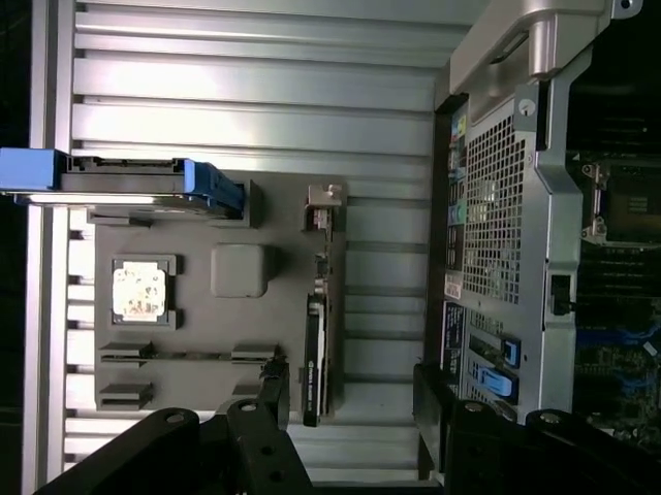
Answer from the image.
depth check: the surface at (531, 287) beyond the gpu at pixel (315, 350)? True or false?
false

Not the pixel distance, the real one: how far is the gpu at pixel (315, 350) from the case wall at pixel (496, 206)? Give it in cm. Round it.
around 15 cm

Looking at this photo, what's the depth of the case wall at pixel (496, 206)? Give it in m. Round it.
around 0.26 m

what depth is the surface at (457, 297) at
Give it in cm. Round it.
around 32 cm

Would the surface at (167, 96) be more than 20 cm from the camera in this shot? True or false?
true

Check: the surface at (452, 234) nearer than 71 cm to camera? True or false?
true

